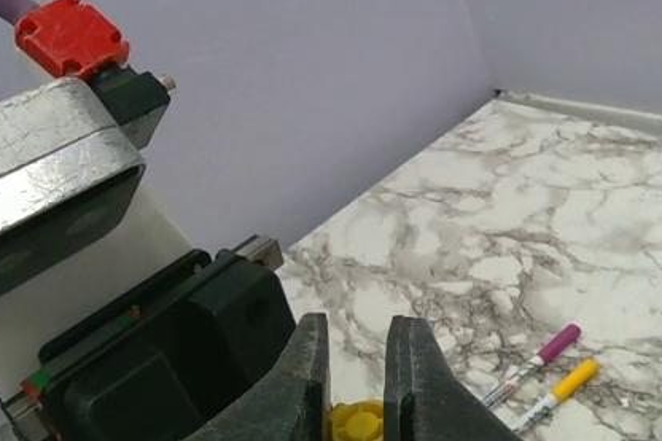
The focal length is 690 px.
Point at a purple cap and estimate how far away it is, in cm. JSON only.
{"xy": [572, 331], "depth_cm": 55.9}
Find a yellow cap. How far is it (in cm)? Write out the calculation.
Location: (586, 371)
Edge pixels: (556, 396), (596, 362)
Size in the image = √((596 − 556)² + (396 − 362)²) = 52 px
True size ≈ 4.1 cm
Distance from the camera = focal length × true size ÷ size in the image = 690 × 4.1 ÷ 52 = 54.4 cm
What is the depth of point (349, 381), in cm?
10.4
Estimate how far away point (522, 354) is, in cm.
57.2
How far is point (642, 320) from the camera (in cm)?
55.5
